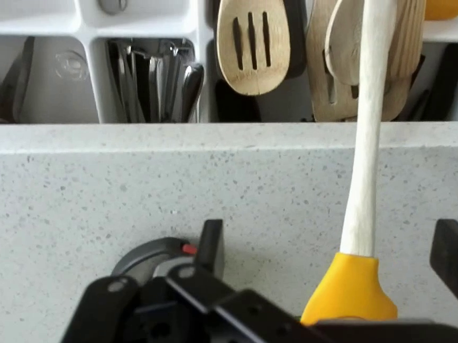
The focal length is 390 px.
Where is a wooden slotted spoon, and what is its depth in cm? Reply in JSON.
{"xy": [253, 33], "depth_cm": 31.2}
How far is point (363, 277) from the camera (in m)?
0.232
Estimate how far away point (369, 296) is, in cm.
23.1
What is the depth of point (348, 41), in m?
0.313
